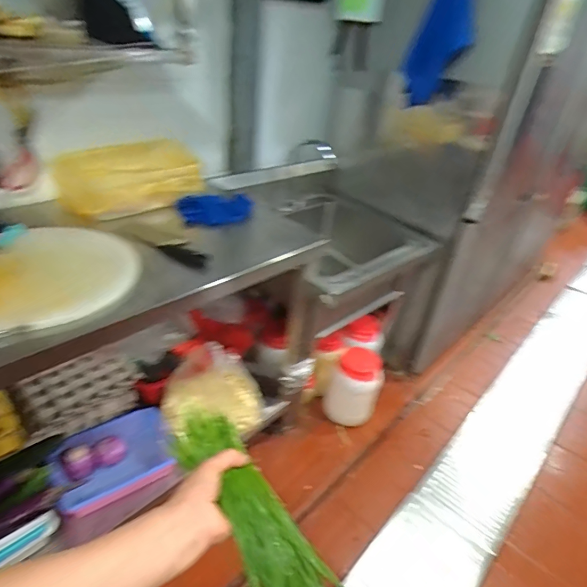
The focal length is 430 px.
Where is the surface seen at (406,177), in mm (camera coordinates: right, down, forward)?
(435, -445, 1632)

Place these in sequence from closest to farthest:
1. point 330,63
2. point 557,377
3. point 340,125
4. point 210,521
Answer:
point 210,521, point 330,63, point 340,125, point 557,377

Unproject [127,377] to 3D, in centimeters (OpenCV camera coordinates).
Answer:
(-48.8, 24.7, 125.0)

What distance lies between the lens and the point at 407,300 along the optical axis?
175.1 centimetres

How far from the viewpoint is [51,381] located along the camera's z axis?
47.91 inches

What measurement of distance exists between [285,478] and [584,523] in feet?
3.64

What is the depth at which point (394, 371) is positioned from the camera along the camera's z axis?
1943 millimetres

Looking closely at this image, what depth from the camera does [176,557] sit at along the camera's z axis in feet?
1.24

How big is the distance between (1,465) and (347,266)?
1.09 metres

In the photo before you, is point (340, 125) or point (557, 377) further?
point (557, 377)

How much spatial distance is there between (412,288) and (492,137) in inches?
24.28

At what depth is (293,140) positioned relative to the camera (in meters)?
1.81

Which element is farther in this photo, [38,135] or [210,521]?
[38,135]

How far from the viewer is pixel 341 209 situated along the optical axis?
5.793 ft

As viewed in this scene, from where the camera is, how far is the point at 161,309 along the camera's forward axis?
0.83 metres

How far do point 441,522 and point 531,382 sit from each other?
4.006 feet

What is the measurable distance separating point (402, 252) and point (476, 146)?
1.504ft

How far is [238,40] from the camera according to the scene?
1410mm

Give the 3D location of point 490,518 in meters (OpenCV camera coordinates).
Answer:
(0.716, 0.819, 1.547)

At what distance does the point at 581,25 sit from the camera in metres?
1.64

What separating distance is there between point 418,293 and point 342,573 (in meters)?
1.03

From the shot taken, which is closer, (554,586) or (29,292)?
(29,292)

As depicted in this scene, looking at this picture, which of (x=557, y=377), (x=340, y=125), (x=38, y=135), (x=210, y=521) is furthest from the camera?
(x=557, y=377)
